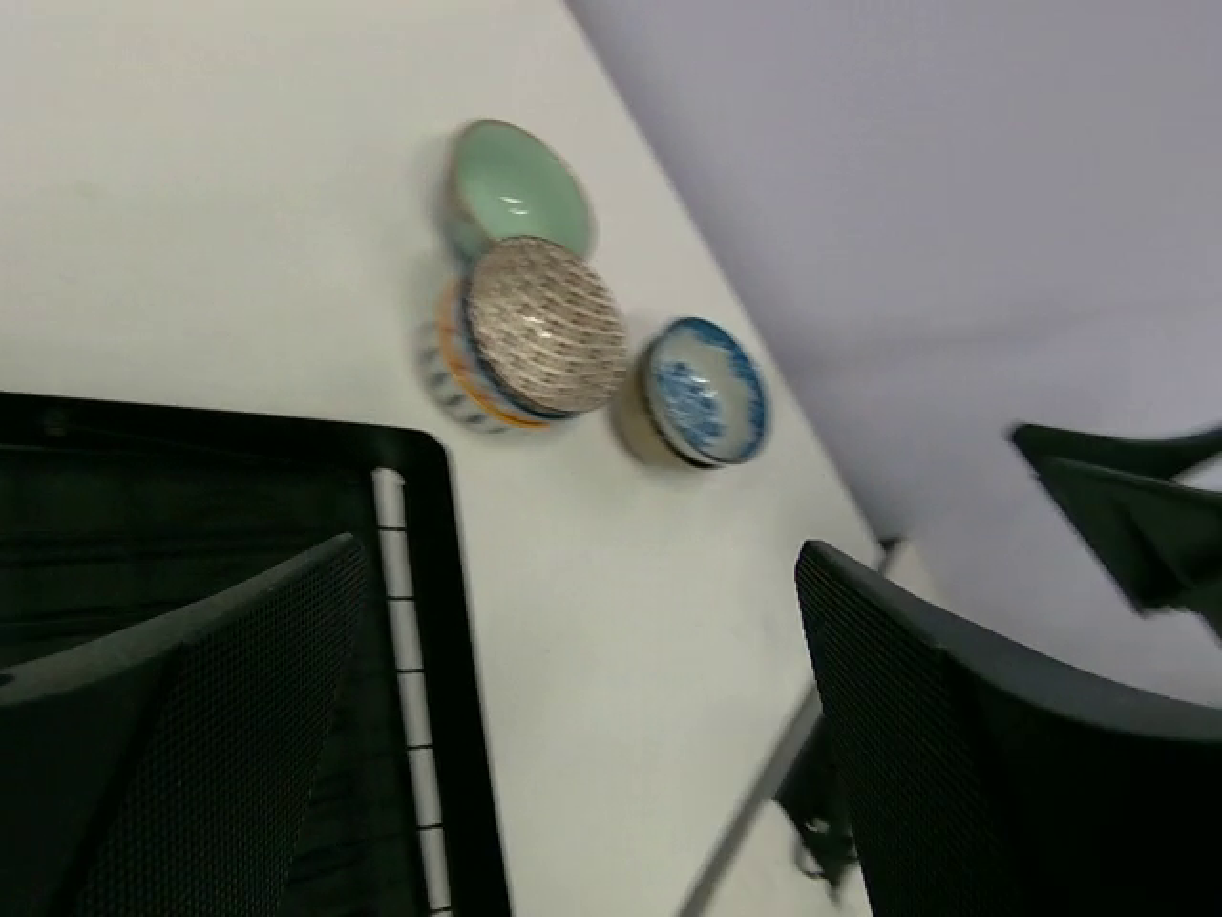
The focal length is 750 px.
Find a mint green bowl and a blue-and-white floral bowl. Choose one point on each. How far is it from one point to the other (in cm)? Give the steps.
Mint green bowl: at (510, 190), depth ≈ 54.5 cm
Blue-and-white floral bowl: at (707, 396), depth ≈ 61.1 cm
Difference in the image plane ≈ 21.0 cm
Depth difference = 61.1 - 54.5 = 6.6 cm
Straight-line distance = √(difference in the image plane² + depth difference²) = √(21.0² + 6.6²) = 22.0 cm
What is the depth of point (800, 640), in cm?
65.4
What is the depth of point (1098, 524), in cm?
34.9
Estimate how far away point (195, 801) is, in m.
0.089
